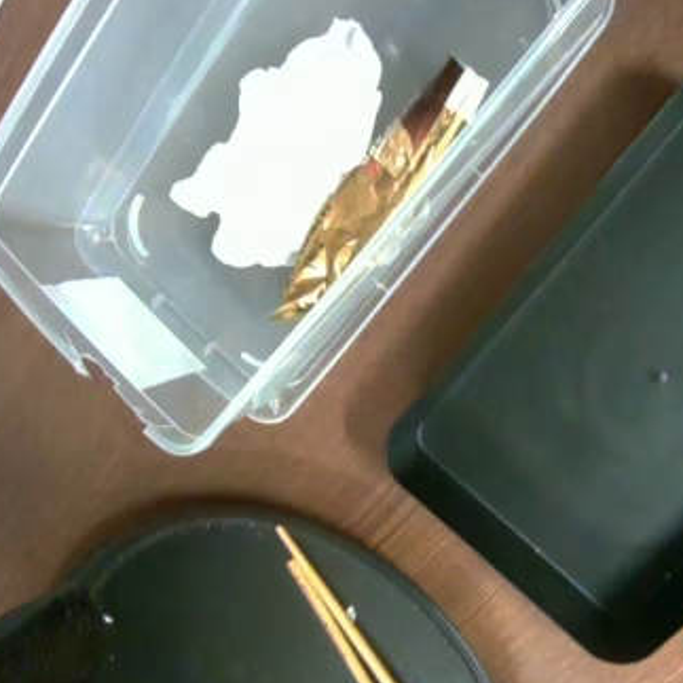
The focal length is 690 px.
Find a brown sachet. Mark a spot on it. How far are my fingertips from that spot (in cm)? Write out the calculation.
Where the fingertips would meet: pixel (419, 623), depth: about 9.5 cm
Brown sachet: pixel (373, 191), depth: about 37.4 cm
Forward = object depth - fingertip depth = 37.4 - 9.5 = 27.9 cm
Right of the fingertips: about -2.6 cm
Down from the fingertips: about -13.3 cm
Distance = sqrt(forward^2 + right^2 + down^2) = sqrt(27.9^2 + (-2.6)^2 + (-13.3)^2) = 31.0 cm
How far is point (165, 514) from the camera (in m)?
0.48
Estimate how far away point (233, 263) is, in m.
0.41
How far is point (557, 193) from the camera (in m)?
0.38
